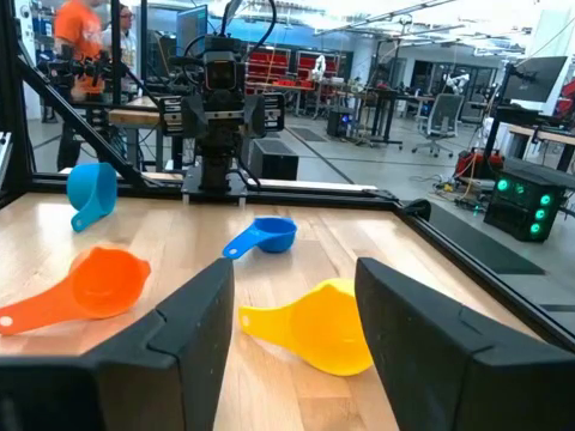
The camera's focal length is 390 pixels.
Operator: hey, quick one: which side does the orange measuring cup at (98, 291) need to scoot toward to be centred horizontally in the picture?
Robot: right
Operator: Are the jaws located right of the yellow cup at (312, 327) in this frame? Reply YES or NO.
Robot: NO
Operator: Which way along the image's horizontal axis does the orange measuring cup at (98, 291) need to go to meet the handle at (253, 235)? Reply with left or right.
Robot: right
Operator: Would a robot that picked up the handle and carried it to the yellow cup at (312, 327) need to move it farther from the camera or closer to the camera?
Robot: closer
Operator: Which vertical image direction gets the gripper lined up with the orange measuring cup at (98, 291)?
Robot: down
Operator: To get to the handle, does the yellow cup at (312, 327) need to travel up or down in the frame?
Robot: up
